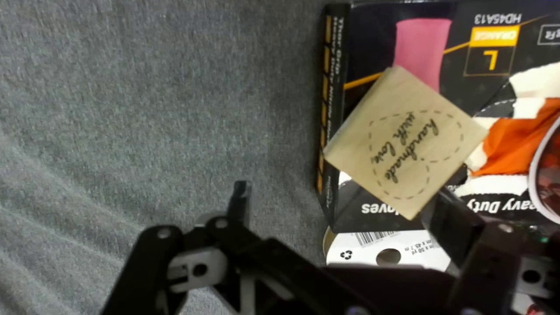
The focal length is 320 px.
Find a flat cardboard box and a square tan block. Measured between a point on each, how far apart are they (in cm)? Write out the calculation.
Flat cardboard box: pixel (463, 89), depth ≈ 16.2 cm
Square tan block: pixel (402, 140), depth ≈ 15.4 cm
Offset across the image ≈ 4.3 cm
Depth offset = 16.2 - 15.4 = 0.8 cm
Distance = √(offset across the image² + depth offset²) = √(4.3² + 0.8²) = 4.4 cm
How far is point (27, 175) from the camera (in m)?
0.24
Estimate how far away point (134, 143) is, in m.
0.24
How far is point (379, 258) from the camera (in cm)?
26.1
